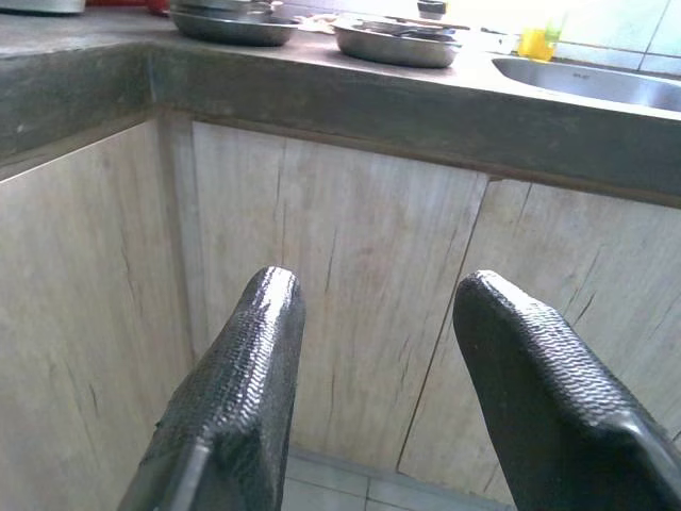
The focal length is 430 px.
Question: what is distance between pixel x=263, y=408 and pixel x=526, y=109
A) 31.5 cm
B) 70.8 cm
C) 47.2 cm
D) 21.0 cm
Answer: C

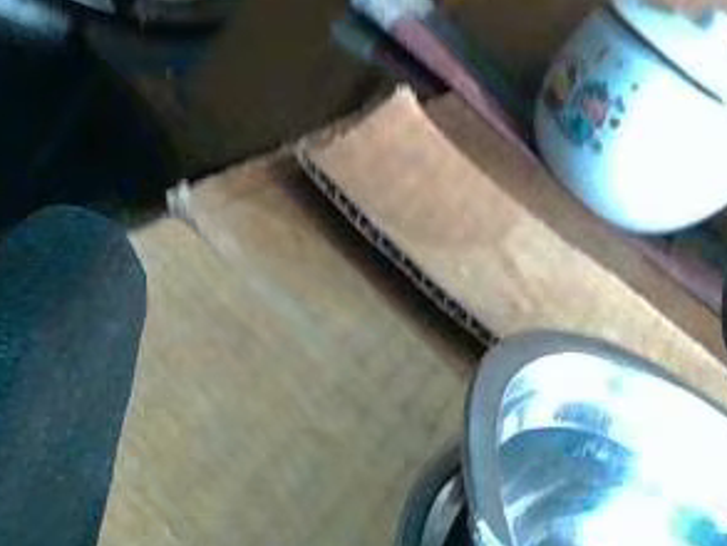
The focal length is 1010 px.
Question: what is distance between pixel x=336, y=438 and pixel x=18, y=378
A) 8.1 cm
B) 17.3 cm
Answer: B

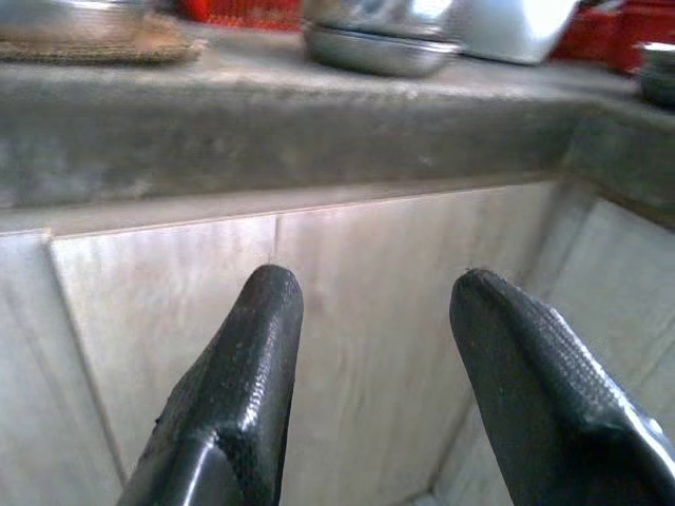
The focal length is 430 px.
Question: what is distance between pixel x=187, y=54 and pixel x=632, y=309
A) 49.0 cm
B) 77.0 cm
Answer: A

